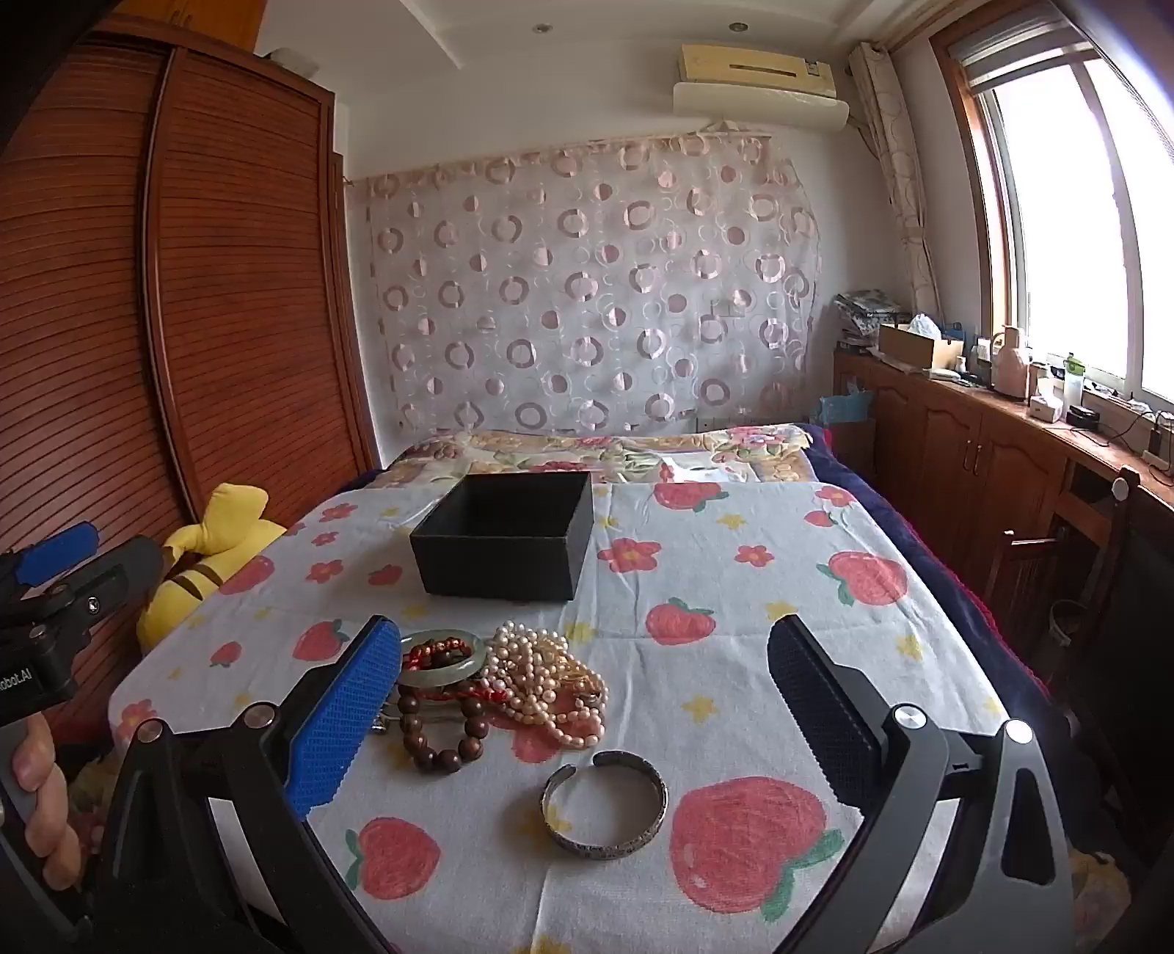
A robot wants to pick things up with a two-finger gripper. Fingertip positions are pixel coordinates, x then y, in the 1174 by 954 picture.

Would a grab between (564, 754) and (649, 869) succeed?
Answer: Yes

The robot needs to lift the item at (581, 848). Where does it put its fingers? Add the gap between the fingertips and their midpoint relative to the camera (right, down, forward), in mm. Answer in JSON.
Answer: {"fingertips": [[519, 813], [688, 794]], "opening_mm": 82, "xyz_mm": [10, 150, 179]}

